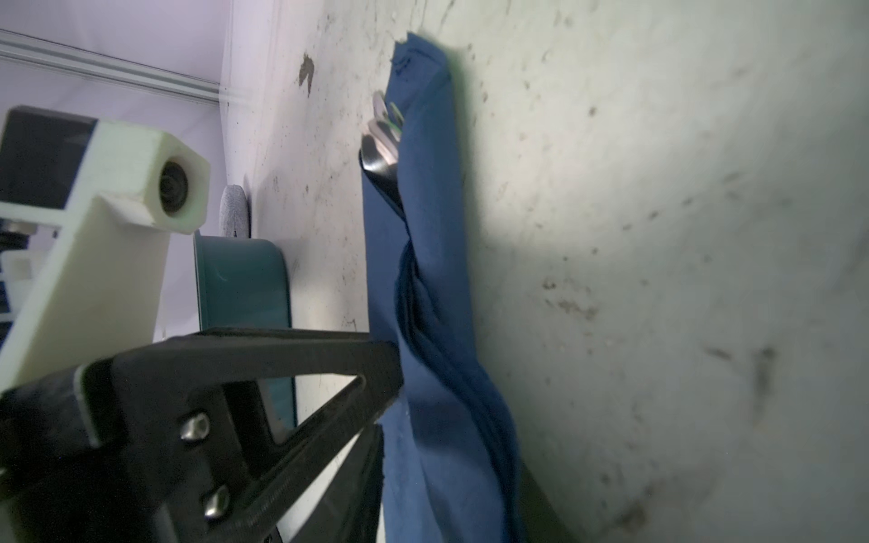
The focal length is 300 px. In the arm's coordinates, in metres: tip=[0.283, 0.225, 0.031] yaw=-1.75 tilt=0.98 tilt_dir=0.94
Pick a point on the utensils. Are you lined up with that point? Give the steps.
Utensils: pixel (383, 140)
Spot straight below the gripper: (429, 434)
Error right in the image ≈ -0.023 m
Error up in the image ≈ 0.088 m
Image right, in the arm's axes = (cos(yaw), sin(yaw)) = (cos(-1.75), sin(-1.75)) = (-0.178, -0.984)
Image up, in the arm's axes = (-sin(yaw), cos(yaw)) = (0.984, -0.178)
Move = error right × image right + error up × image up = -0.023 × (-0.178, -0.984) + 0.088 × (0.984, -0.178) = (0.091, 0.007) m
Goal = tip + move = (0.283, 0.225) + (0.091, 0.007) = (0.374, 0.232) m
Length of the move = √(0.091² + 0.007²) = 0.091 m
Lined up (within 0.02 m)? 0.091 ≥ 0.02, so no
